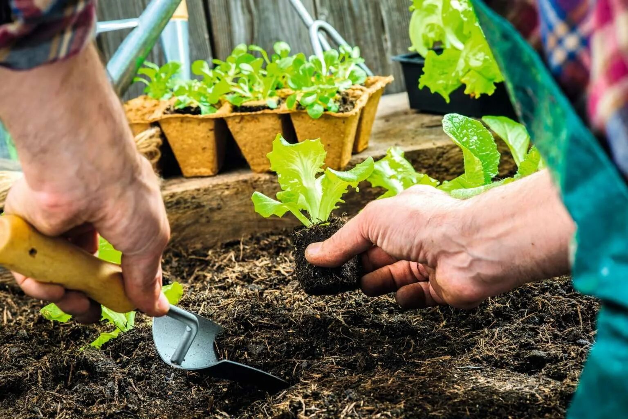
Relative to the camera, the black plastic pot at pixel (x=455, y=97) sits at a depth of 92cm.
